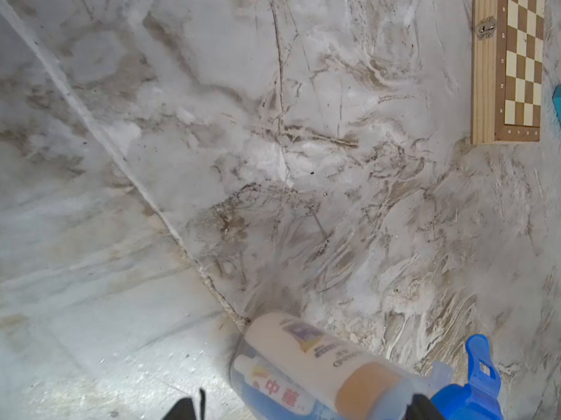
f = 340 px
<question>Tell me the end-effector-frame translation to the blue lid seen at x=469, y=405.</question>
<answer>right 3.0 in, down 2.2 in, forward 1.7 in</answer>
